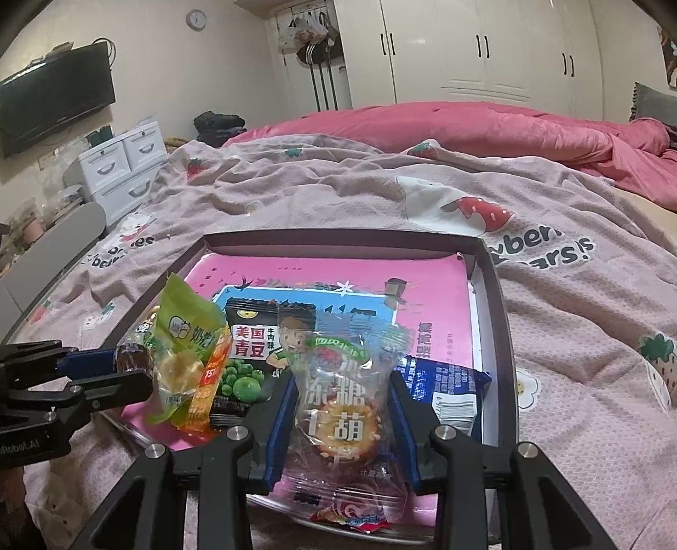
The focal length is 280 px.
Depth comparison of the red wrapper @ (350, 520) and the blue packet @ (446, 388): the farther is the blue packet.
The black green-pea packet @ (249, 366) has a depth from the camera of 12.7 cm.
From the lens, the round biscuit @ (341, 421) is about 9.1 cm away.
The spot at pixel (431, 74) lies at roughly 185.4 cm from the camera.
The 3D distance between the blue packet @ (446, 388) and the round biscuit @ (341, 421) comes to 6.0 cm.
distance from the black green-pea packet @ (249, 366) to the spot at pixel (186, 273) is roughly 20.7 cm
A string stretched from the red wrapper @ (350, 520) to the spot at pixel (464, 330) would measure 14.2 cm.
